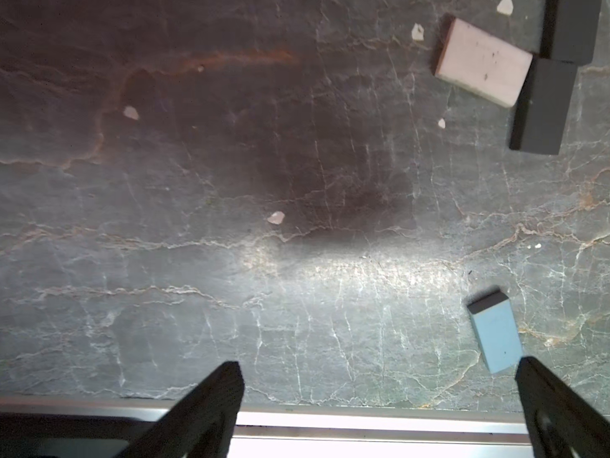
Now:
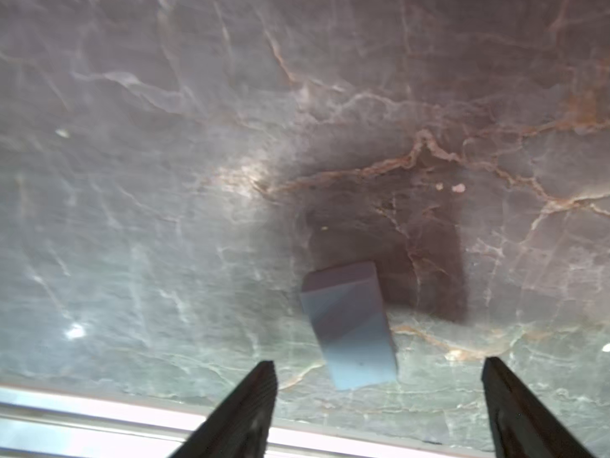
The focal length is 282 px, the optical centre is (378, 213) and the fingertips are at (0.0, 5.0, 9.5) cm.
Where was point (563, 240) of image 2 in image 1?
[594, 261]
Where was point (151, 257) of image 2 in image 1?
[392, 311]
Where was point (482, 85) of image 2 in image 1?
[542, 200]
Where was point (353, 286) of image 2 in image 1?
[496, 307]
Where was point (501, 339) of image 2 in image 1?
[573, 326]
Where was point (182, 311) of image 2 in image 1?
[402, 341]
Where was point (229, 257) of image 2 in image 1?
[430, 304]
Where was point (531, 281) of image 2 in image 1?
[582, 287]
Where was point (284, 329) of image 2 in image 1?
[455, 343]
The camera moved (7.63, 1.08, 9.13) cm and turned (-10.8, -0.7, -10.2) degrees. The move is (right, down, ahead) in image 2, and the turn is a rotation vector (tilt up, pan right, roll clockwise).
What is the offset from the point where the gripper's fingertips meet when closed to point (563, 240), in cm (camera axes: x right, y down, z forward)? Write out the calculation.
Match in image 1: (594, 261)
Lens distortion: small
With the camera's turn undone = (594, 261) rotated by (10.8, 0.7, 10.2) degrees = (587, 245)
Parallax in x = 587 - 563 = 24 px
Pixels from centre = 587 - 378 = 209 px
Depth = (focal length × move right - pixels from centre × move ahead) / parallax = (282 × 7.63 - 209 × 9.13) / 24 = (2151.66 - 1908.17) / 24 = 243.49 / 24 = 10.1 cm
Right of the camera = (x - centre x) × depth / focal length = (563 - 378) × 10.1 / 282 = 6.6 cm
Down from the camera = (y - centre y) × depth / focal length = (240 - 213) × 10.1 / 282 = 1.0 cm
Offset = (right, down, depth) - fingertips = (6.6, 1.0, 10.1) - (0.0, 5.0, 9.5) = (6.6, -4.0, 0.6) cm
Between the fingers? no
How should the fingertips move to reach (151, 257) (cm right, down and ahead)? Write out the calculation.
Match in image 1: (392, 311)
Lens distortion: small
With the camera's turn undone = (392, 311) rotated by (10.8, 0.7, 10.2) degrees = (383, 256)
Parallax in x = 383 - 151 = 232 px
Pixels from centre = 383 - 378 = 5 px
Depth = (focal length × move right - pixels from centre × move ahead) / parallax = (282 × 7.63 - 5 × 9.13) / 232 = (2151.66 - 45.65) / 232 = 2106.01 / 232 = 9.1 cm
Right of the camera = (x - centre x) × depth / focal length = (151 - 378) × 9.1 / 282 = -7.3 cm
Down from the camera = (y - centre y) × depth / focal length = (257 - 213) × 9.1 / 282 = 1.4 cm
Offset = (right, down, depth) - fingertips = (-7.3, 1.4, 9.1) - (0.0, 5.0, 9.5) = (-7.3, -3.6, -0.4) cm
Between the fingers? no
